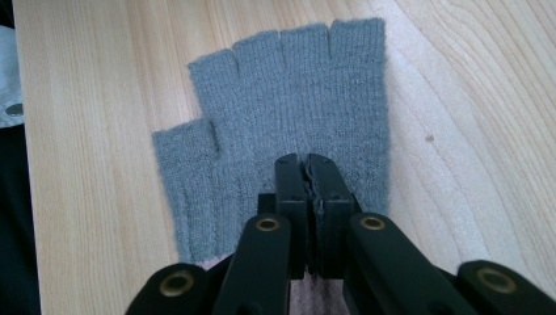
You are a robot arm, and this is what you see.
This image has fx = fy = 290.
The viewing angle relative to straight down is 12 degrees.
